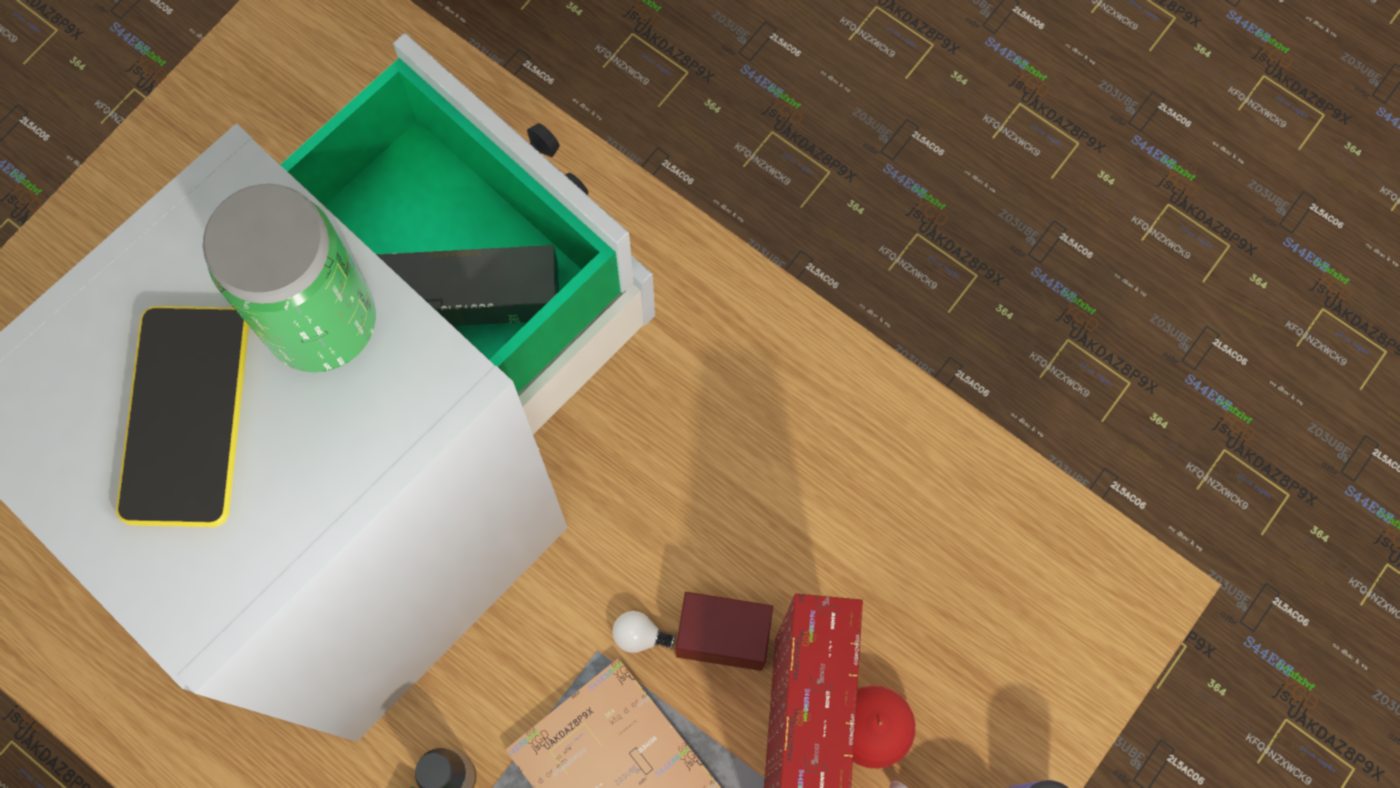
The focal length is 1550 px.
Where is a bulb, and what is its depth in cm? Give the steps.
Position in the image: (639, 633)
Edges: (613, 632), (668, 632)
Size in pixels = 668 - 613 = 55 px
Actual size ≈ 5.5 cm
Distance = focal length · actual size / size in pixels = 1550 · 5.5 / 55 = 155.0 cm
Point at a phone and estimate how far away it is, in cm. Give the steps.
Position in the image: (183, 417)
Edges: (171, 525), (194, 307)
Size in pixels = √((194 - 171)² + (525 - 307)²) = 219 px
Actual size ≈ 14.7 cm
Distance = focal length · actual size / size in pixels = 1550 · 14.7 / 219 = 104.0 cm
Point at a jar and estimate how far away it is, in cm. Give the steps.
Position in the image: (289, 277)
Edges: (243, 317), (338, 237)
Size in pixels = √((338 - 243)² + (317 - 237)²) = 124 px
Actual size ≈ 7.4 cm
Distance = focal length · actual size / size in pixels = 1550 · 7.4 / 124 = 92.5 cm
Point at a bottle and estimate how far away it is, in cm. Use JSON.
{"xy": [445, 770], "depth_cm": 133.1}
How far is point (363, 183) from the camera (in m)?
1.202
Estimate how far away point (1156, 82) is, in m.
2.458
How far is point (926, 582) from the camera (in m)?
1.507
